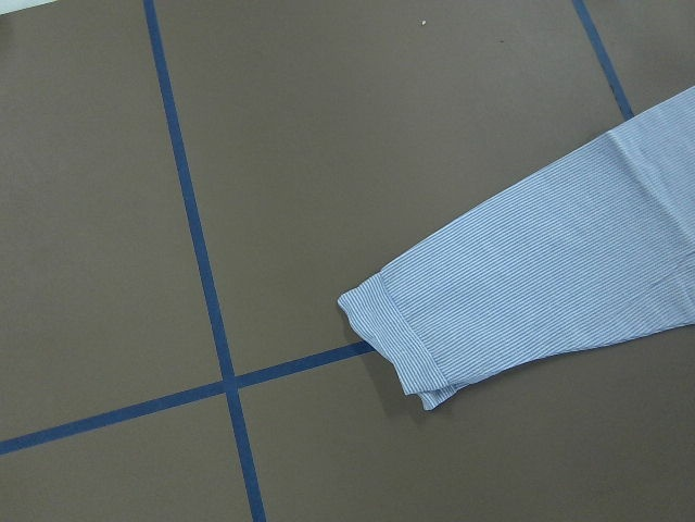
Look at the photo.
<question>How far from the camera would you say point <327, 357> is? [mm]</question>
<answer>414mm.</answer>
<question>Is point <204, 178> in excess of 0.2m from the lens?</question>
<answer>Yep.</answer>
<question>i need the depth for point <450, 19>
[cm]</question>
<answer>48.2cm.</answer>
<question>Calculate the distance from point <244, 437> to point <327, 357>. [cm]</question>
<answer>9.0cm.</answer>
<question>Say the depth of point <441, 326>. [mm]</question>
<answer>414mm.</answer>
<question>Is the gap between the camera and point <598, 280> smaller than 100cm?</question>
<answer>Yep.</answer>
